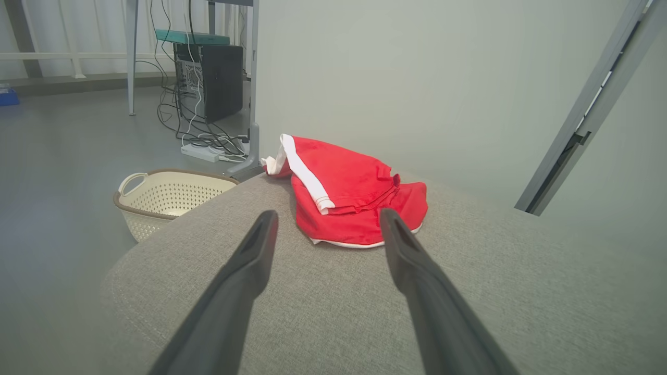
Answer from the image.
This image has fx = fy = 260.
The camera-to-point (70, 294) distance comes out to 53.8 cm.
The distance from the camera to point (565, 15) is 53.7 cm.
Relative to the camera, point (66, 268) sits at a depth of 59.8 cm.
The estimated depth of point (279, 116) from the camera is 97.1 cm.
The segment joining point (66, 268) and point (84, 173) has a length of 48.7 cm.
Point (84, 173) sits 92.4 cm from the camera.
